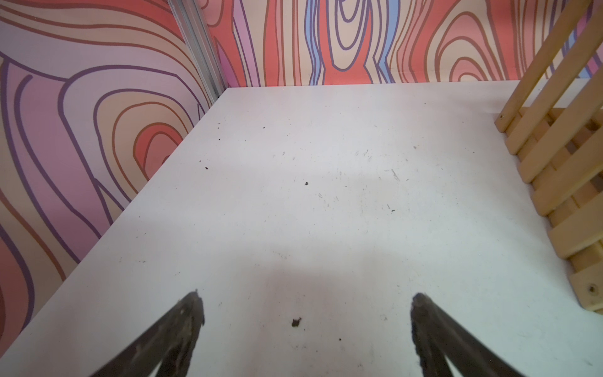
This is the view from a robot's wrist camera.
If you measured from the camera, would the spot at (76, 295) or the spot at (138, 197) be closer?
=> spot at (76, 295)
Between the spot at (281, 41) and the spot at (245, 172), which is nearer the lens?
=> spot at (245, 172)
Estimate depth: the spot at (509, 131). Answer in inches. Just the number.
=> 9.8
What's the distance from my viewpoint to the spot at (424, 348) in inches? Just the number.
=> 3.2
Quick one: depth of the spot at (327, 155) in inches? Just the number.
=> 10.6
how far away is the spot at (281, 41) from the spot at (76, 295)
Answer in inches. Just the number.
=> 16.8
